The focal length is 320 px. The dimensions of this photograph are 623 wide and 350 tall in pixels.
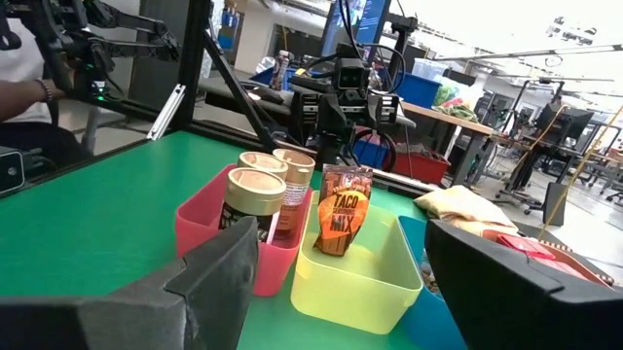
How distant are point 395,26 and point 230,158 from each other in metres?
1.202

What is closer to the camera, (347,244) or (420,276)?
(420,276)

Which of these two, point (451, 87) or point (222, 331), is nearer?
point (222, 331)

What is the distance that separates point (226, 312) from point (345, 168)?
32.0 centimetres

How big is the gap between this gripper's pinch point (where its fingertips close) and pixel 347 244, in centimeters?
30.6

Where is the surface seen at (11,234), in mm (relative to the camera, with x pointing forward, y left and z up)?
(298, 289, -55)

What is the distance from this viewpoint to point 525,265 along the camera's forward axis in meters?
0.070

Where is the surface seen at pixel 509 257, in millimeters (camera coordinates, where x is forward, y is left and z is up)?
(75, -46, -19)

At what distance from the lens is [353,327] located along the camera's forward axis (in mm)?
299

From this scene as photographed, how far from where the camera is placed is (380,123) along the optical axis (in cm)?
58.5

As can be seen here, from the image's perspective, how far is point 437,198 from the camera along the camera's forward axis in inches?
26.27

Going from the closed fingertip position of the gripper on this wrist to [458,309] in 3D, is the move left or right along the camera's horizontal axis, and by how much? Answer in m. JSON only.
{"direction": "right", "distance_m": 0.031}

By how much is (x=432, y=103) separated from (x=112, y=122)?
82.71 inches

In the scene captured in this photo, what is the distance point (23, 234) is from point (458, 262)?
0.387 metres

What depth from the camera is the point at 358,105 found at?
0.581 metres

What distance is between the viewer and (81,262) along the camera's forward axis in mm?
290

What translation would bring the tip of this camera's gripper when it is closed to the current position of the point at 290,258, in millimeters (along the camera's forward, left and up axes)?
(179, 33, -55)

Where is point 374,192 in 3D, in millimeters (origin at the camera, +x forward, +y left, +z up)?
(716, -132, -34)

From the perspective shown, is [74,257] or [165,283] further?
[74,257]

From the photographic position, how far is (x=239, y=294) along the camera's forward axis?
0.090 metres

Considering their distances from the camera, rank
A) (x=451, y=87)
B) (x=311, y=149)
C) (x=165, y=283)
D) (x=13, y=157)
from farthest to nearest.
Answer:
(x=451, y=87)
(x=311, y=149)
(x=13, y=157)
(x=165, y=283)

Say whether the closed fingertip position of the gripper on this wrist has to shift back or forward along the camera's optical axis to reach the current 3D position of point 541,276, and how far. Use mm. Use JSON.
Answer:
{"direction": "back", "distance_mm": 44}

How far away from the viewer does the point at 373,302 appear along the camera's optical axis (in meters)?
0.279

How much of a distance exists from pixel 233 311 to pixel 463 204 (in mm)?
628

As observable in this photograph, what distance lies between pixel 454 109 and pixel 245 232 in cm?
261.3

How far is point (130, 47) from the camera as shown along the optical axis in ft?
2.895

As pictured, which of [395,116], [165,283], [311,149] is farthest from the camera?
[311,149]
